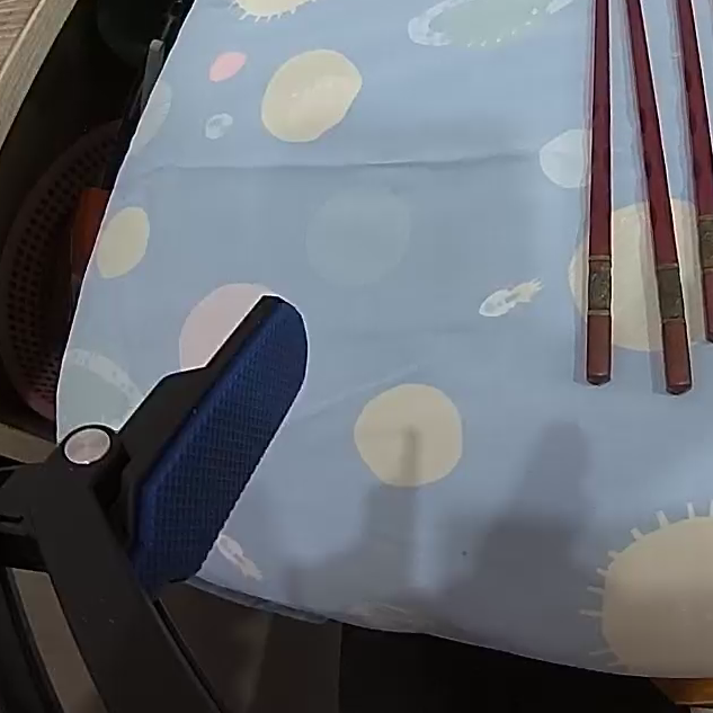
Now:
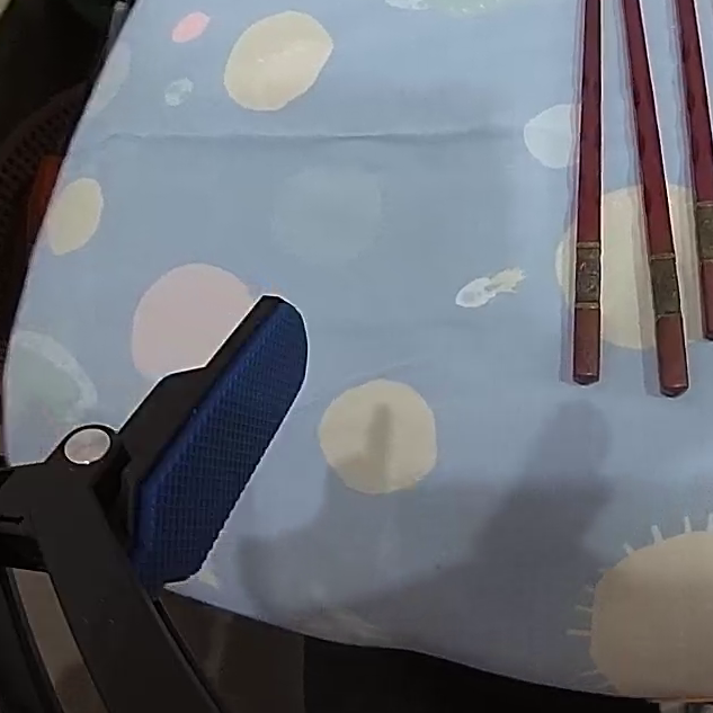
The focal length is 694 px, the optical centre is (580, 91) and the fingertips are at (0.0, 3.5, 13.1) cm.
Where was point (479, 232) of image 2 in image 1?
[498, 247]
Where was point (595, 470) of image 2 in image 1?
[606, 463]
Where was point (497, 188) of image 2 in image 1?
[514, 207]
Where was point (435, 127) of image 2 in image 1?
[456, 153]
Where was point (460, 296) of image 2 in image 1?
[482, 307]
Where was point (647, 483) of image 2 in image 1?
[654, 475]
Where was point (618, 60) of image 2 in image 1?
[626, 86]
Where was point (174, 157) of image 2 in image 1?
[214, 185]
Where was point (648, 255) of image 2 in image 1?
[654, 265]
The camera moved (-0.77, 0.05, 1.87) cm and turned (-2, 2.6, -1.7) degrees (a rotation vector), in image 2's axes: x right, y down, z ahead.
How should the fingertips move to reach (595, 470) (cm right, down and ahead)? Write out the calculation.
Match in image 1: (606, 463)
Lens distortion: significant, but it mostly cancels in the depth
With the camera's turn undone = (606, 463) rotated by (2, -2.6, 1.7) degrees = (564, 432)
Disparity in y = 432 − 470 = -38 px
Pixels from centre = 432 − 91 = 341 px
Depth = (focal length × move down − pixels from centre × move ahead) ÷ disparity = (694 × 0.05 − 341 × 1.87) ÷ (-38) = (34.7 − 637.67) ÷ (-38) = -602.97 ÷ (-38) = 15.9 cm
Right of the camera ≈ 0.4 cm
Down from the camera ≈ 9.7 cm
Offset = (right, down, depth) − fingertips = (0.4, 9.7, 15.9) − (0.0, 3.5, 13.1) = (0.4, 6.2, 2.8) cm
Between the fingers? no
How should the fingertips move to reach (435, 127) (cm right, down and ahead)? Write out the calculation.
Match in image 1: (456, 153)
Lens distortion: too large to triangulate
Depth ≈ 22.8 cm
Right of the camera = (x − centre x) × depth ÷ focal length = (435 − 580) × 22.8 ÷ 694 = -4.8 cm
Down from the camera = (y − centre y) × depth ÷ focal length = (127 − 91) × 22.8 ÷ 694 = 1.2 cm
Offset = (right, down, depth) − fingertips = (-4.8, 1.2, 22.8) − (0.0, 3.5, 13.1) = (-4.8, -2.3, 9.7) cm
Between the fingers? no
